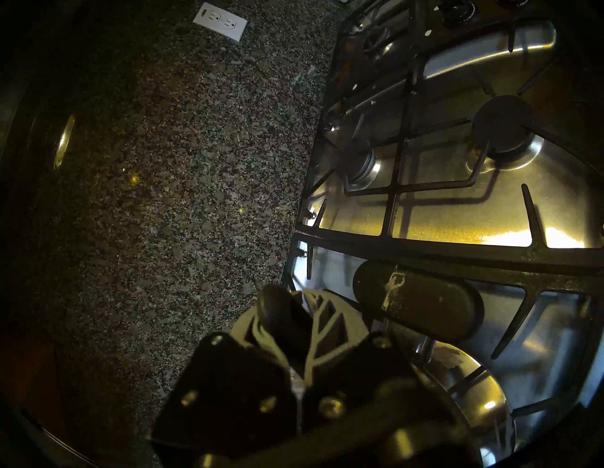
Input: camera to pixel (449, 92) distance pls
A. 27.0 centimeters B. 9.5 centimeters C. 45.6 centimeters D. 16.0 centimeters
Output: A. 27.0 centimeters
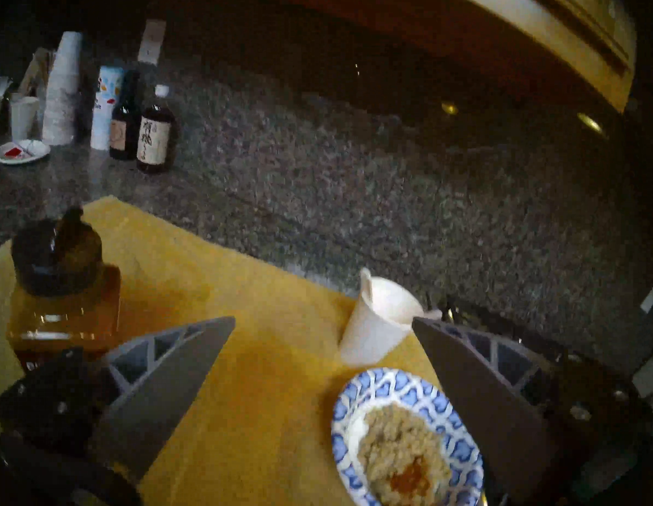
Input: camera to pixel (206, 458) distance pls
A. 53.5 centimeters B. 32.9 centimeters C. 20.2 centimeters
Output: C. 20.2 centimeters
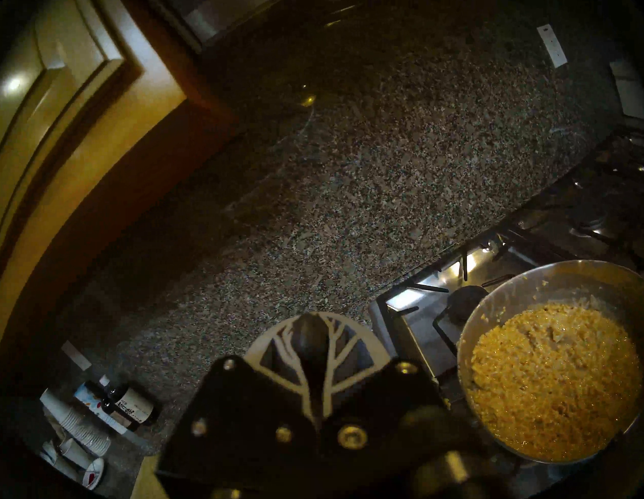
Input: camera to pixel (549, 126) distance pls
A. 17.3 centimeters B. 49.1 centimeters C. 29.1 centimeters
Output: B. 49.1 centimeters
